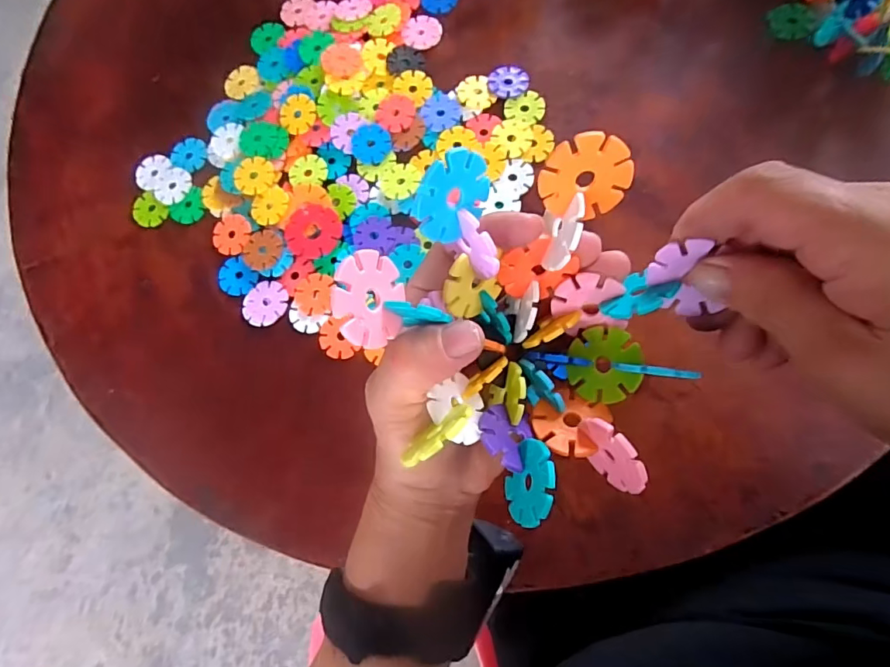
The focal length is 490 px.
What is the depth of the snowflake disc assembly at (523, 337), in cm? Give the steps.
Endpoints: (355, 249), (697, 380)
Physical size ≈ 13.6 cm
Size in the image = sqrt((697 - 355)^2 + (380 - 249)^2) = 366 px
Distance = focal length * physical size / size in the image = 490 * 13.6 / 366 = 18.2 cm
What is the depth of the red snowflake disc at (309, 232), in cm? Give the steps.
Endpoints: (283, 232), (342, 232)
Physical size ≈ 4.4 cm
Size in the image = 342 - 283 = 59 px
Distance = focal length * physical size / size in the image = 490 * 4.4 / 59 = 36.5 cm
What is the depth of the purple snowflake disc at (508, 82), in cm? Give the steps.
Endpoints: (487, 82), (529, 82)
Physical size ≈ 3.4 cm
Size in the image = 529 - 487 = 42 px
Distance = focal length * physical size / size in the image = 490 * 3.4 / 42 = 39.7 cm
